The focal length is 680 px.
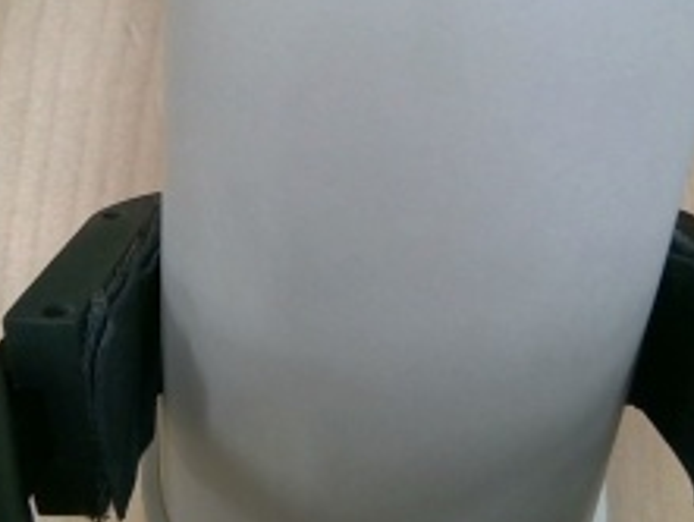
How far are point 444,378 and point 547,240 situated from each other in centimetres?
1.7

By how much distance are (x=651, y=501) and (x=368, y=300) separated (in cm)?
14.5

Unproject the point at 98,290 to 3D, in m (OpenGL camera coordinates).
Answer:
(-0.028, -0.003, -0.075)

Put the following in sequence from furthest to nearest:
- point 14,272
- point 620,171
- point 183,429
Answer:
point 14,272, point 183,429, point 620,171

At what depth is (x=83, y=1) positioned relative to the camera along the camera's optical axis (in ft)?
0.561

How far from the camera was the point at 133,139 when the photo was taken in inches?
6.56

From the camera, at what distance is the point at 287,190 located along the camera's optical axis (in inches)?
2.51

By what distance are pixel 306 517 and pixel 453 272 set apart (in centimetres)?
3.5

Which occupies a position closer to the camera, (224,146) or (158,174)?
(224,146)

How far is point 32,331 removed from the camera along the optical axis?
0.225ft

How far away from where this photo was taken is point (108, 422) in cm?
7.5

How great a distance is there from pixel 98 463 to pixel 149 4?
13.7 centimetres

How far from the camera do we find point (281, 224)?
0.065 metres

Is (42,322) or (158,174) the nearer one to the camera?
(42,322)

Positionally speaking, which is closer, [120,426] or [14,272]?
[120,426]

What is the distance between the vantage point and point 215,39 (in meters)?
0.063

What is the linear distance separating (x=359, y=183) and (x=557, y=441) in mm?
38

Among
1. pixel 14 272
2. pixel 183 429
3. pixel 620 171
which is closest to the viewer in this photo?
pixel 620 171

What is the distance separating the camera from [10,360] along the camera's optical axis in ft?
0.230

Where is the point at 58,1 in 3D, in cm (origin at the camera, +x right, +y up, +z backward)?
(-7.5, 6.7, -17.0)

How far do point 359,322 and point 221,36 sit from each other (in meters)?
0.030

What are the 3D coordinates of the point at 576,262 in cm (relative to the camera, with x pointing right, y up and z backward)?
(2.2, 0.0, -6.7)

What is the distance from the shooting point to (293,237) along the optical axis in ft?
0.214
